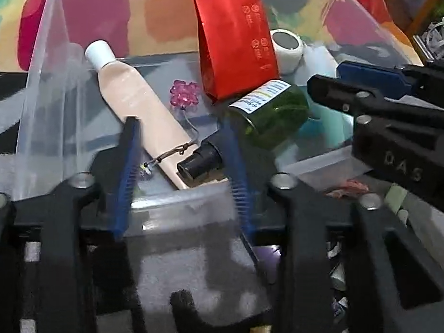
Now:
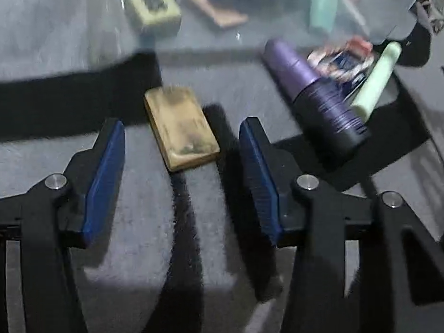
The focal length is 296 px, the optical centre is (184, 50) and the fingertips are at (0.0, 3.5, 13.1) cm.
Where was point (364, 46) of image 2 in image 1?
[360, 189]
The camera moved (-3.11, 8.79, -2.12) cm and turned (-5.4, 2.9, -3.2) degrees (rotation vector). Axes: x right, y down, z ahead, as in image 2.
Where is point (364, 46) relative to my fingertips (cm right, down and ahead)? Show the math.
In image 1: (360, 189)
Lens distortion: too large to triangulate
Estimated depth: about 19.7 cm
Right of the camera: about 13.9 cm
Down from the camera: about -0.3 cm
Offset = (right, down, depth) - fingertips = (13.9, -0.3, 19.7) - (0.0, 3.5, 13.1) = (13.9, -3.8, 6.6) cm
Between the fingers? no
